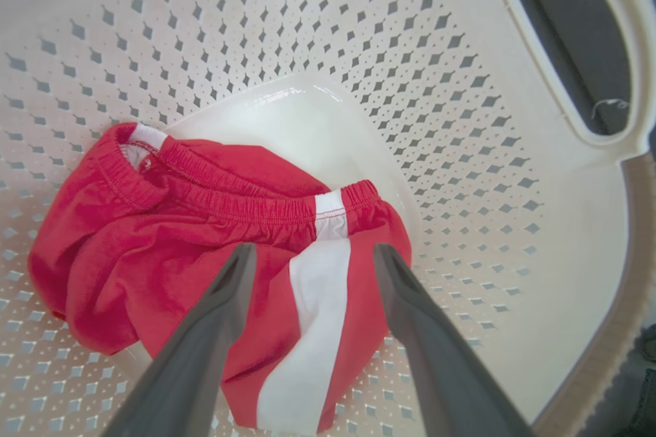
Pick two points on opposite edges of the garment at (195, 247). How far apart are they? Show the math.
Physical size: about 19.9 cm
Opposite edges: (66, 182), (380, 341)
Apparent size = sqrt((380 - 66)^2 + (341 - 182)^2) = 352 px
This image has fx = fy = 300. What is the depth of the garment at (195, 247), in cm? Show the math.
Distance from the camera = focal length * physical size / apparent size = 300 * 19.9 / 352 = 17.0 cm
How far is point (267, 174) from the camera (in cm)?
21.2
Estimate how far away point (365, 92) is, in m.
0.221
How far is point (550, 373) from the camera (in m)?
0.118
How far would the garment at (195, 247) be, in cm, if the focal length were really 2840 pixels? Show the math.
Distance from the camera = focal length * physical size / apparent size = 2840 * 19.9 / 352 = 160.6 cm
